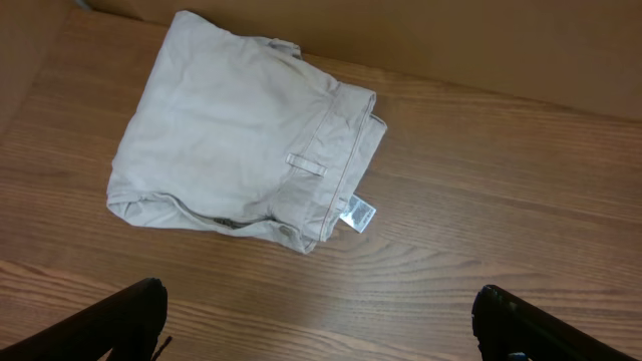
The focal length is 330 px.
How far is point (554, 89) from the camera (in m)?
0.45
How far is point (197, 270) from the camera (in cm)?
40.3
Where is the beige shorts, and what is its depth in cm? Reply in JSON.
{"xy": [253, 136], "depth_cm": 40.4}
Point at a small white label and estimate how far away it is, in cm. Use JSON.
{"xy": [357, 215], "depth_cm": 42.8}
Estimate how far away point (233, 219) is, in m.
0.39
